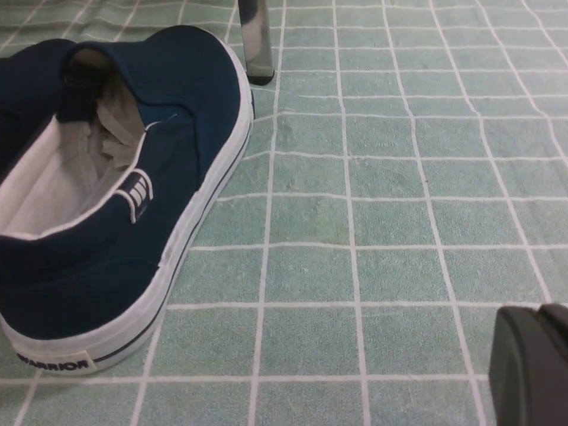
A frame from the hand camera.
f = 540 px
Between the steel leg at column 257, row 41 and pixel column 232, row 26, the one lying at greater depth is pixel column 232, row 26.
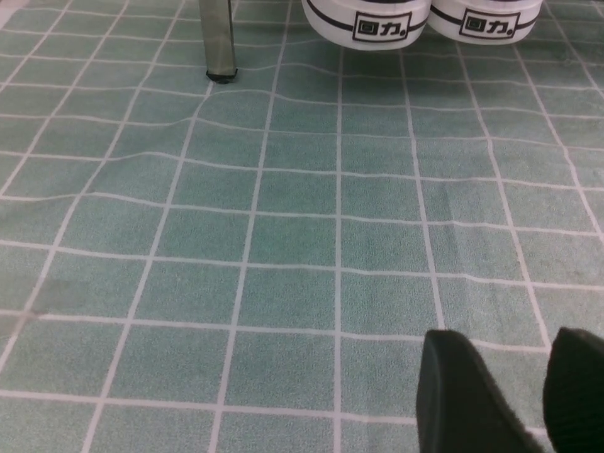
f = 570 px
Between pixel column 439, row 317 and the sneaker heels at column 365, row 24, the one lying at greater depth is the sneaker heels at column 365, row 24.
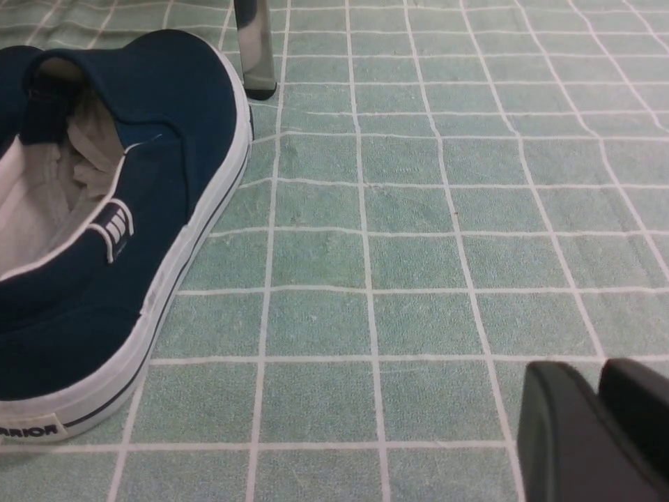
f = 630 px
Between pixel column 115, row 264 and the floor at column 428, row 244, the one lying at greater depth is the floor at column 428, row 244.
